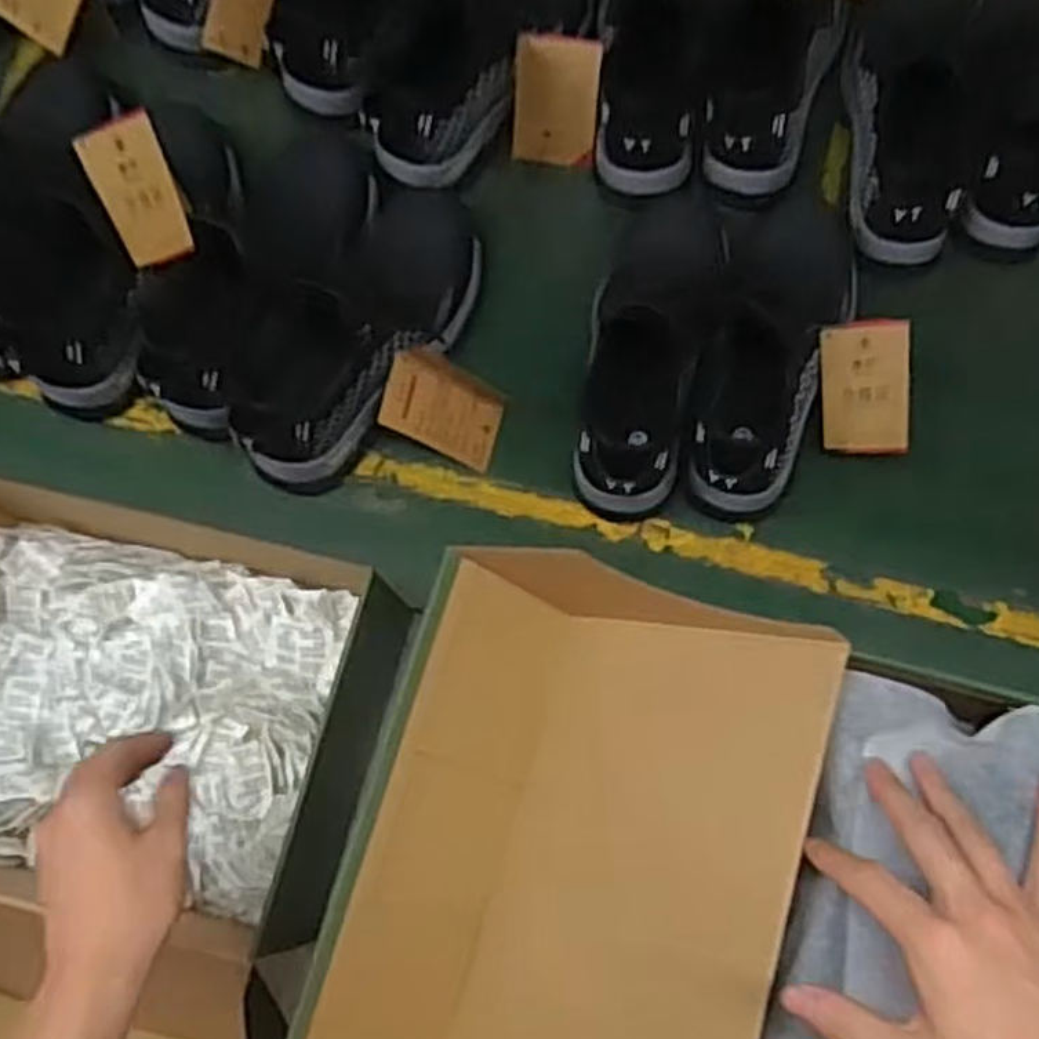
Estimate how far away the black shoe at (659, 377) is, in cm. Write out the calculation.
Edges: (681, 197), (605, 518)
Actual size parallel to the image plane ≈ 26.2 cm
Size in pixels = √((681 − 605)² + (518 − 197)²) = 330 px
Focal length ≈ 1030 px
Depth = focal length × actual size ÷ size in pixels = 1030 × 26.2 ÷ 330 = 81.8 cm
